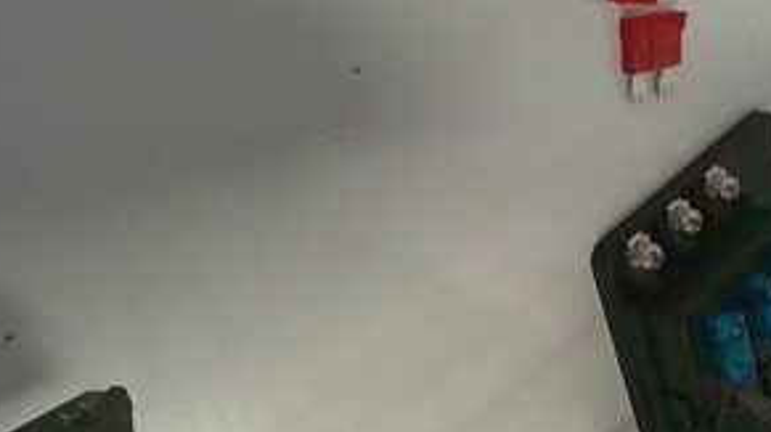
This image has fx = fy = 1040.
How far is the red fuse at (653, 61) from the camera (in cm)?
24.7
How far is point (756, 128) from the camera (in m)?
0.260
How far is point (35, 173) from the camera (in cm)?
15.1
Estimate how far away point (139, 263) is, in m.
0.165
